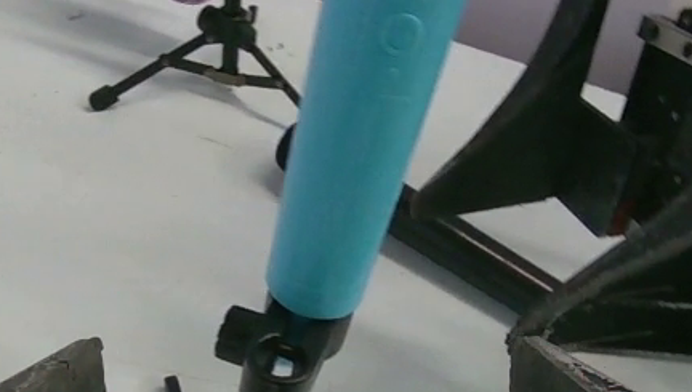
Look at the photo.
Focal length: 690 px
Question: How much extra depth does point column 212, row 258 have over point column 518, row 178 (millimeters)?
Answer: 131 mm.

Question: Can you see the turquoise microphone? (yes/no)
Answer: Yes.

